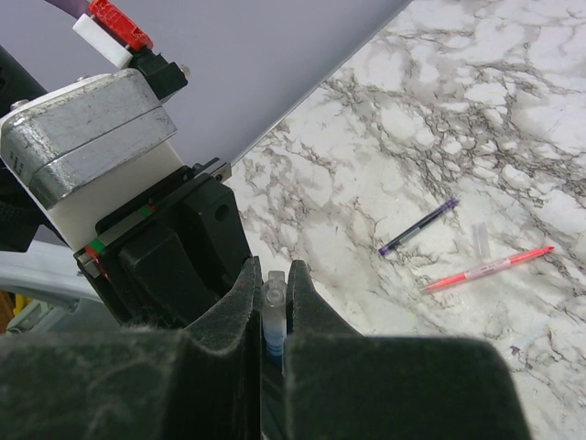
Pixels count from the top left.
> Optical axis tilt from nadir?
about 39 deg
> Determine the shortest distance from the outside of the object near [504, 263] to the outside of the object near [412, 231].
about 0.062 m
